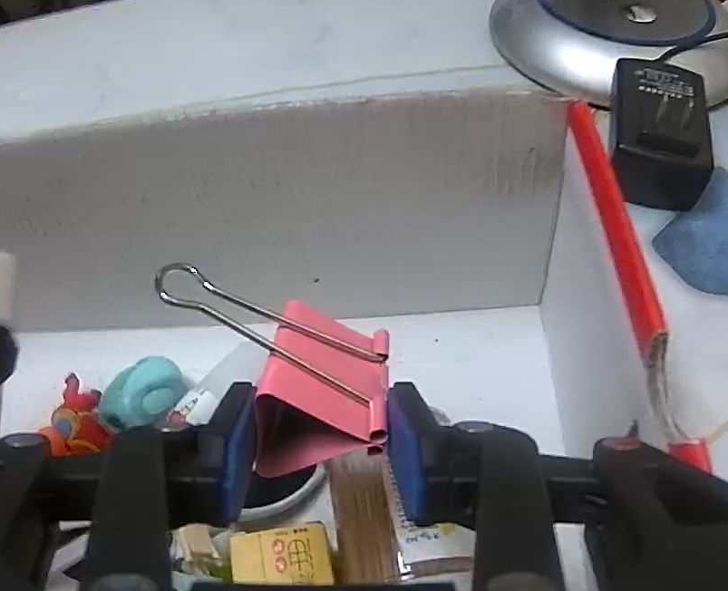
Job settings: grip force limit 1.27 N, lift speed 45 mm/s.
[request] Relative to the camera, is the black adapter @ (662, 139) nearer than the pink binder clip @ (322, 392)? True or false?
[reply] False
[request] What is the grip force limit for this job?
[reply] The grip force limit is 1.27 N.
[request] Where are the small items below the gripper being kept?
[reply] They are lying inside an open white cardboard box.
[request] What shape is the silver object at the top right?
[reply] Round, like a disc
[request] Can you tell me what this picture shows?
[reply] A robot gripper holds a pink binder clip above an open white box of assorted small items, with a black adapter and a round silver object outside it.
